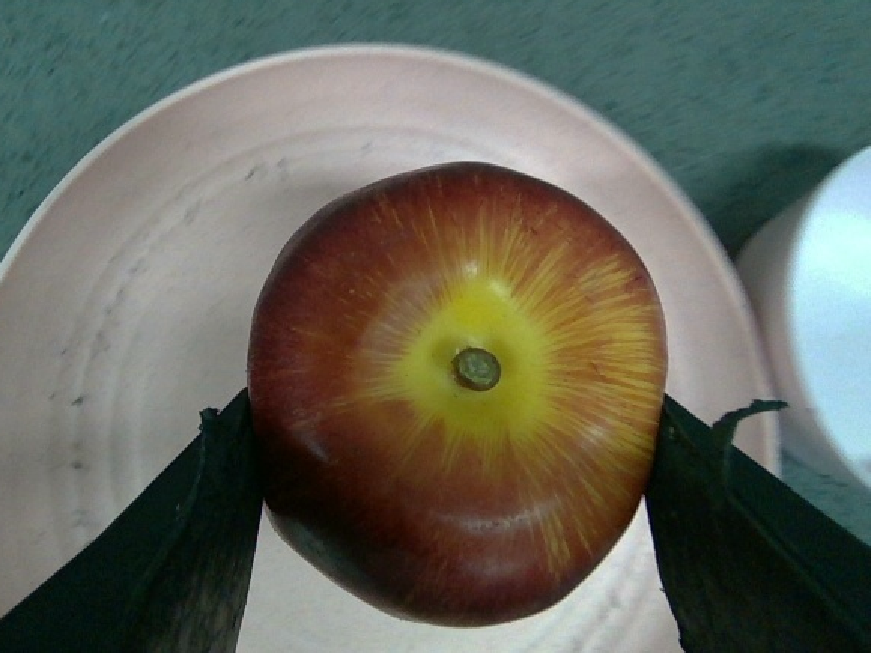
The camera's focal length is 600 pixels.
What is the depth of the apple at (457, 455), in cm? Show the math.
Real size: about 7.0 cm
Opposite edges: (457, 163), (457, 625)
Size in pixels = 625 - 163 = 462 px
Depth = focal length * real size / size in pixels = 600 * 7.0 / 462 = 9.1 cm
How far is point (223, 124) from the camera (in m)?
0.173
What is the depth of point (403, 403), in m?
0.085
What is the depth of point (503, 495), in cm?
8.3
